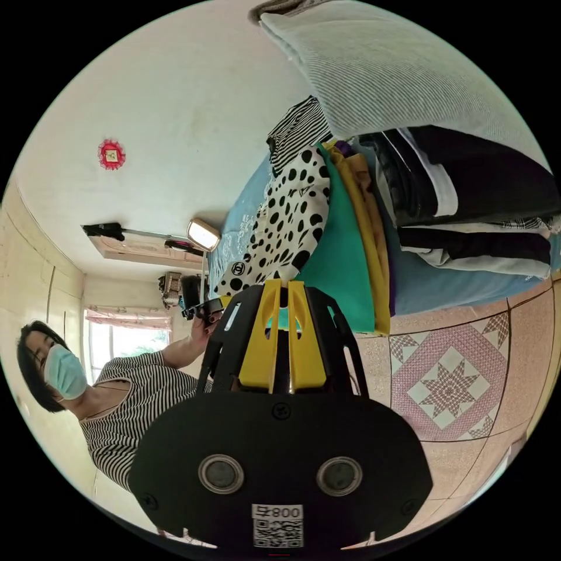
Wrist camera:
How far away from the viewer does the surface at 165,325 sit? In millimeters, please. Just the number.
2674
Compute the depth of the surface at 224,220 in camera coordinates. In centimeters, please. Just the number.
131.8
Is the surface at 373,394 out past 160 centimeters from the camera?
No.
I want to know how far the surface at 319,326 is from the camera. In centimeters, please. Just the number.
8.1
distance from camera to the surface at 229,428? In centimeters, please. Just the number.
3.8
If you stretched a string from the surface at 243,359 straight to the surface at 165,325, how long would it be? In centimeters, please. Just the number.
351.8
